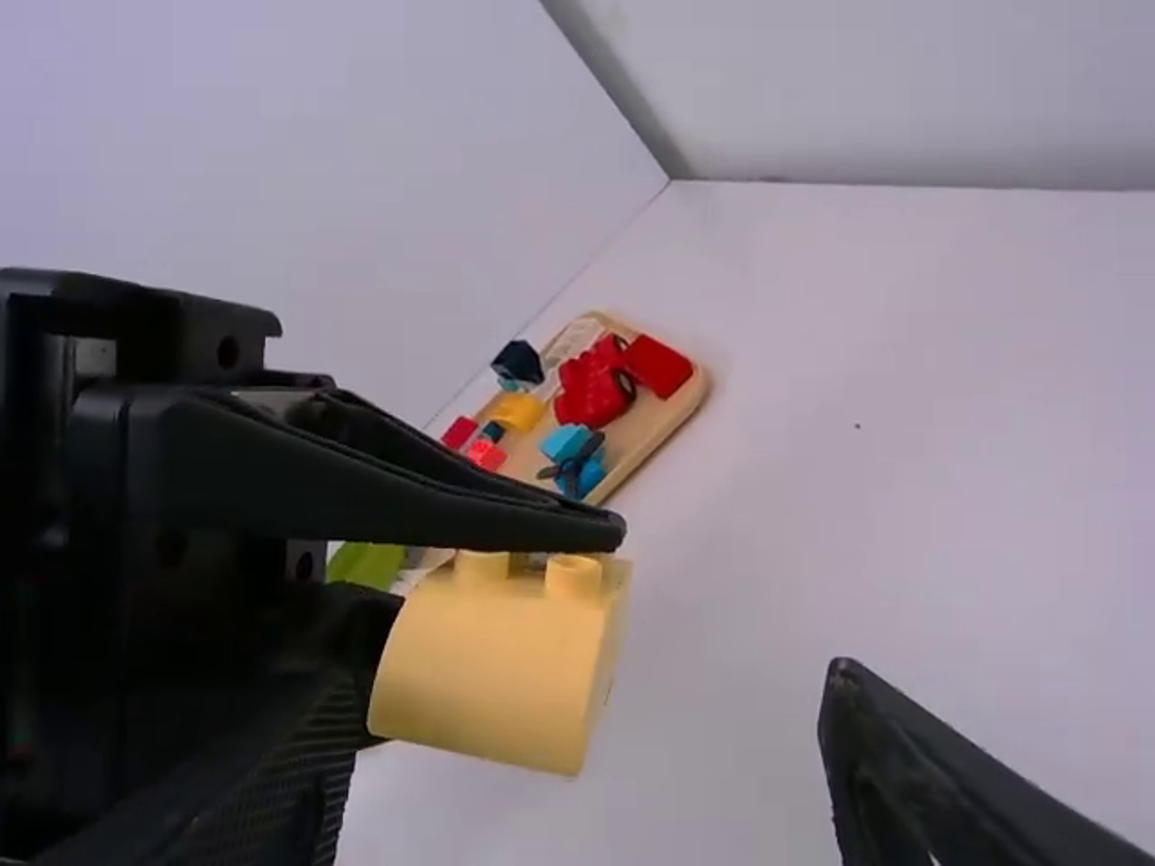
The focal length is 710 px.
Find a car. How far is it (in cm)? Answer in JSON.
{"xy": [600, 388], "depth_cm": 53.8}
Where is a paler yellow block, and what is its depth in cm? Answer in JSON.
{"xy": [498, 659], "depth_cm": 10.5}
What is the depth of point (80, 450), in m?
0.11
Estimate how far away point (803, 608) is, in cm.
32.3
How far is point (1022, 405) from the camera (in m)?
0.32
